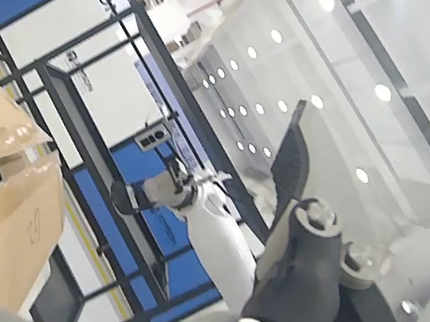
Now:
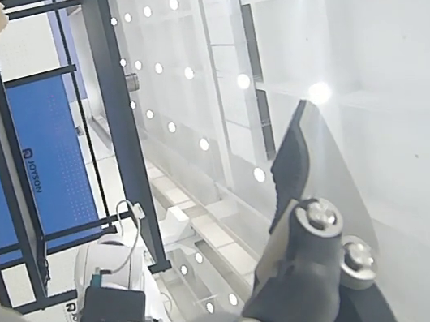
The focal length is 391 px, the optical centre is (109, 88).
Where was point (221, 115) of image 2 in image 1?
[368, 136]
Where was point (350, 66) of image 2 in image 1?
out of view
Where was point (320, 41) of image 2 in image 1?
out of view
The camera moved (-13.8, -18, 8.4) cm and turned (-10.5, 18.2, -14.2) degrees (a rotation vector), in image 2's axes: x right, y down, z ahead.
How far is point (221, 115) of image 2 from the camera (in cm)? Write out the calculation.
In image 1: (368, 136)
Lens distortion: too large to triangulate
Depth ≈ 614.5 cm
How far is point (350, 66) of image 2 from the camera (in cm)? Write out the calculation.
In image 1: out of view, so can't triangulate
Depth ≈ 454.6 cm
